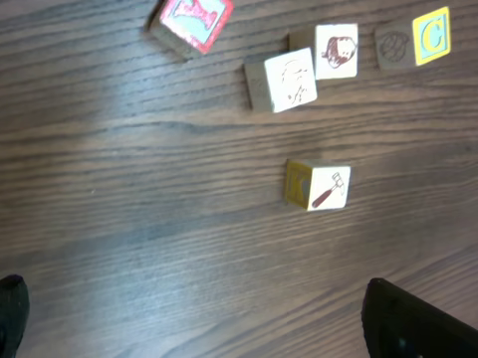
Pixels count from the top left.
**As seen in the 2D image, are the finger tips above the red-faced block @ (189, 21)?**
No.

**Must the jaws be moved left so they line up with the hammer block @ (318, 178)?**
No.

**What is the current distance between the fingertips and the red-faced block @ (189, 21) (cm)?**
13.1 centimetres.

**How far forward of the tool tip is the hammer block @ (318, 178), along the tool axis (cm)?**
11.7 centimetres.

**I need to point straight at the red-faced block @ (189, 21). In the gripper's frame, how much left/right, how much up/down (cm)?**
0.1 centimetres to the left and 7.2 centimetres up.

